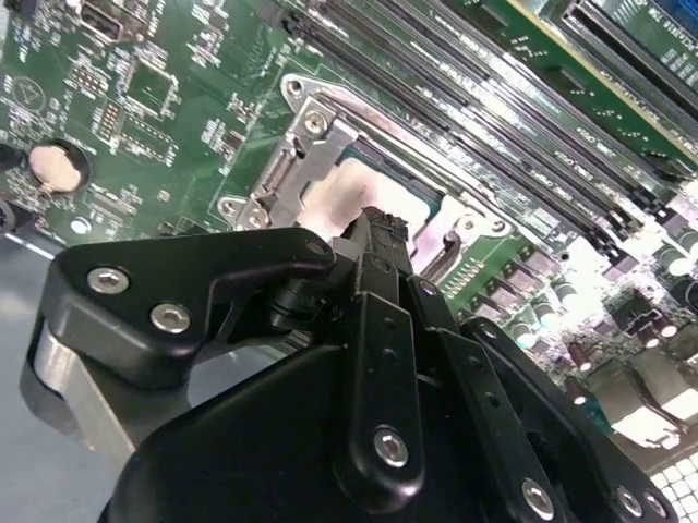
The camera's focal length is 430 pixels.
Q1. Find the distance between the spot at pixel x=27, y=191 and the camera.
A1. The camera is 18.3 cm from the spot at pixel x=27, y=191.

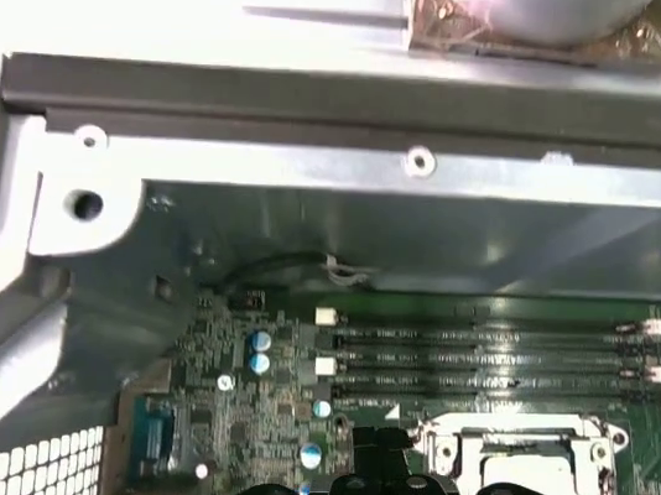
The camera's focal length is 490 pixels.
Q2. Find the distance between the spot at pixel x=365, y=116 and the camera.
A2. The camera is 7.7 cm from the spot at pixel x=365, y=116.

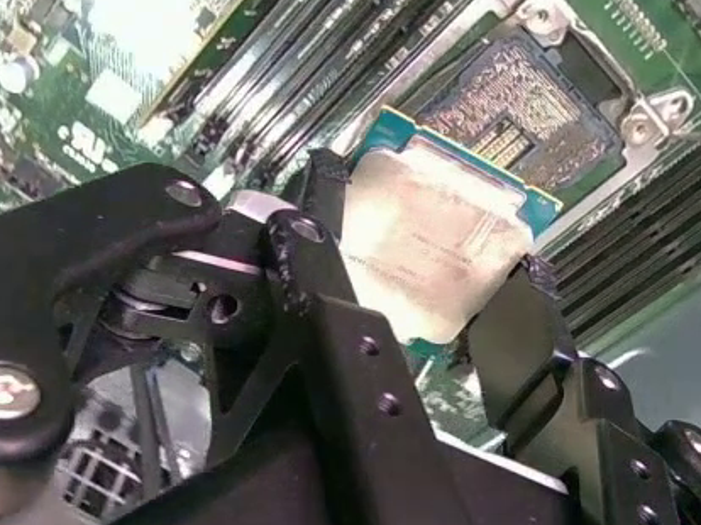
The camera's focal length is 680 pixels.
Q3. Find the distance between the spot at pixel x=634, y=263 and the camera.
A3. The camera is 22.5 cm from the spot at pixel x=634, y=263.

